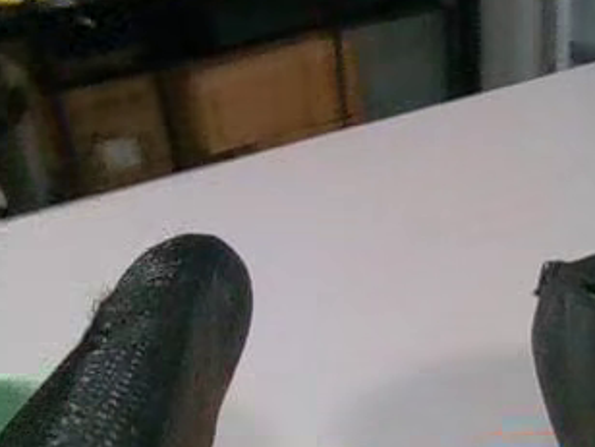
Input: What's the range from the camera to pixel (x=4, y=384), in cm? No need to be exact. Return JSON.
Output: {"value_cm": 28}
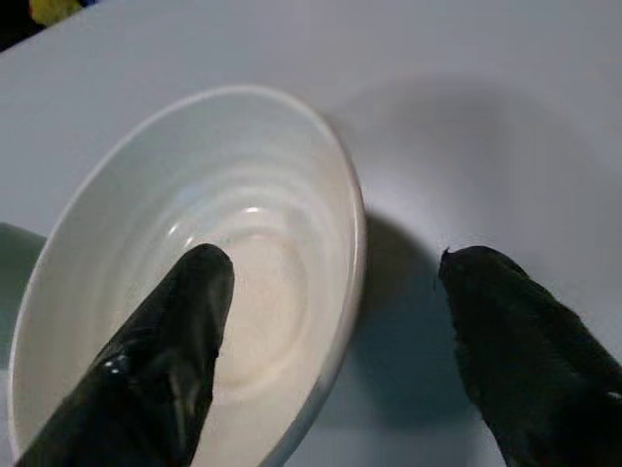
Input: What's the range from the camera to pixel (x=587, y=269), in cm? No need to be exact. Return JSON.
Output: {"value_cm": 14}
